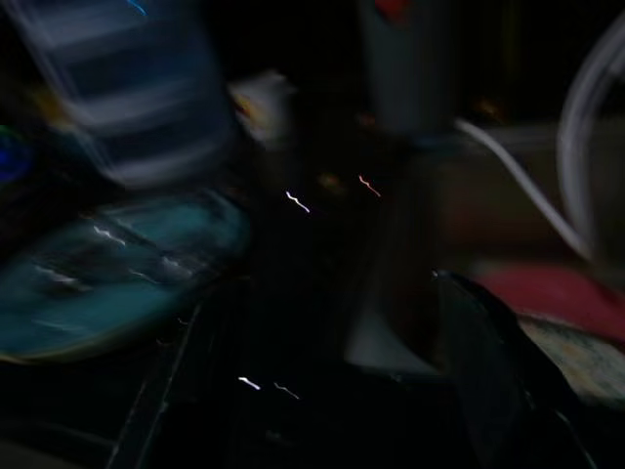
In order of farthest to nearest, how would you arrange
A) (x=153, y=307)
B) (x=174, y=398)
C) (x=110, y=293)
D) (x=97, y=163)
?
1. (x=97, y=163)
2. (x=110, y=293)
3. (x=153, y=307)
4. (x=174, y=398)

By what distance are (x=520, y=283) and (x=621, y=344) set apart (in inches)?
4.78

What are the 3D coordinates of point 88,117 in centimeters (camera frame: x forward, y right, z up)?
(54.8, -31.2, 15.4)

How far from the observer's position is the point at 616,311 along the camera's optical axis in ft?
1.432

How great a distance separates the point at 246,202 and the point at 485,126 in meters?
0.315

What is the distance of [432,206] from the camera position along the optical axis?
1.634 feet

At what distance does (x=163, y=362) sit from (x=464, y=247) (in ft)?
1.736

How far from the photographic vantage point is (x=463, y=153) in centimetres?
49.3

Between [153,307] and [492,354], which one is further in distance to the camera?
[153,307]

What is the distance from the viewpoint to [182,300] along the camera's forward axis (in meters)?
0.272

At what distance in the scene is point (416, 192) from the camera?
0.467 m

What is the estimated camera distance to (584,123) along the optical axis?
34.3 centimetres

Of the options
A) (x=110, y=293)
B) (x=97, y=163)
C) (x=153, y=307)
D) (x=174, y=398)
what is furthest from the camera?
(x=97, y=163)

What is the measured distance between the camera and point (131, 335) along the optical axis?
252 millimetres

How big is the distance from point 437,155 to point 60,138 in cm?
55.9

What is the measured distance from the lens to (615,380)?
37.4cm

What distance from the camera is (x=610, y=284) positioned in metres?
0.467

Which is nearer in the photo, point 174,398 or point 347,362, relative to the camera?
point 174,398

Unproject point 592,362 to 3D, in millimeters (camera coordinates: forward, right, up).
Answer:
(393, 282, -136)

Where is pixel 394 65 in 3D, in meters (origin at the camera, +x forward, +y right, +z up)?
(0.457, 0.095, 0.188)

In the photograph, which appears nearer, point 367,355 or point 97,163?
point 367,355

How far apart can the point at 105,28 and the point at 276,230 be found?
36.3 centimetres

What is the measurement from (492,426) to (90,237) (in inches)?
16.03
